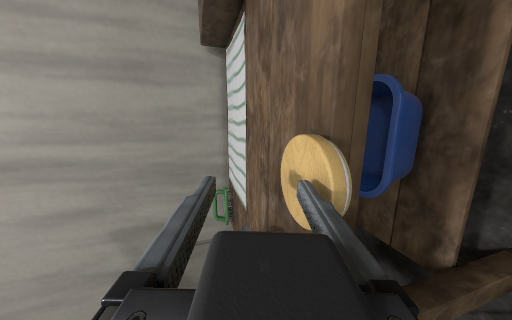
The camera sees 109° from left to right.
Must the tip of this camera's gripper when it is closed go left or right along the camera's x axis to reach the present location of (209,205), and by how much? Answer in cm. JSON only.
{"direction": "left", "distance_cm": 3.6}

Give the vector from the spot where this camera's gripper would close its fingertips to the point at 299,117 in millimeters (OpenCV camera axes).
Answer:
(55, -79, 71)

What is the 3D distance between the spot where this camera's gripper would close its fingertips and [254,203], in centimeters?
31.0

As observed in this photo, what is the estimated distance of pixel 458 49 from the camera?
1.498 feet

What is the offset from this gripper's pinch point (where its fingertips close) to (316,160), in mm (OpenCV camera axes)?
(54, -24, 0)

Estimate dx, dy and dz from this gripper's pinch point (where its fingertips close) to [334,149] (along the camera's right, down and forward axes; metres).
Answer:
(0.069, -0.033, -0.003)

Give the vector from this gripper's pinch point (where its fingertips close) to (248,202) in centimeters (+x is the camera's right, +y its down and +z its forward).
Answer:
(-2.2, 9.6, 35.6)

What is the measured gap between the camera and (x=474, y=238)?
63.4 cm

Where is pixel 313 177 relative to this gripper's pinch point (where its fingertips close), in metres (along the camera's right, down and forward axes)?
(0.053, -0.008, 0.006)

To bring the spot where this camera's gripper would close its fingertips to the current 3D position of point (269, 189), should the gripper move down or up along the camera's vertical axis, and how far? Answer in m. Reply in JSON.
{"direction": "down", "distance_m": 0.033}

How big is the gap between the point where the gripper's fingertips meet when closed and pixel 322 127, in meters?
0.096

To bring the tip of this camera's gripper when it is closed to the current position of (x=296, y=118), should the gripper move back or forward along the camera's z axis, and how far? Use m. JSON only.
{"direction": "forward", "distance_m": 0.079}

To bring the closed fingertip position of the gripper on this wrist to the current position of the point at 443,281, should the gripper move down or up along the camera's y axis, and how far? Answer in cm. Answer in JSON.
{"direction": "down", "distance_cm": 26.5}

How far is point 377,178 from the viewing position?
2.136 ft

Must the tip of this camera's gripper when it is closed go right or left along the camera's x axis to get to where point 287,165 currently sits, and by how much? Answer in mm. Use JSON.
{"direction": "right", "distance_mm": 37}

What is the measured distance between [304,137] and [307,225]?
8.9 centimetres

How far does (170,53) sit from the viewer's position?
2.337 feet

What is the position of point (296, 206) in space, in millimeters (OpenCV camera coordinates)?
(45, 52, 207)

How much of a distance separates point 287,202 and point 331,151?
0.094 metres

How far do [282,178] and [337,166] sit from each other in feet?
0.301
